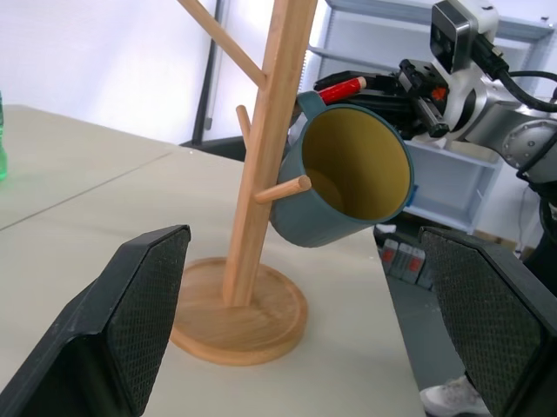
From the camera, how far is pixel 250,191?
=> 239 mm
From the camera, how far is pixel 468,307?
=> 76 mm
From the camera, how far is pixel 555,156?
=> 314 mm
From the camera, how far is pixel 127,393?
=> 64 mm
